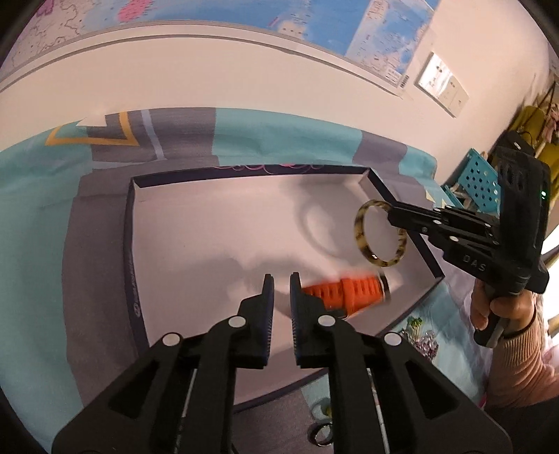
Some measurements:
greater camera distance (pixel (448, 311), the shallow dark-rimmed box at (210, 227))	pixel (448, 311)
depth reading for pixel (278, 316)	0.152 m
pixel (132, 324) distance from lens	0.094 m
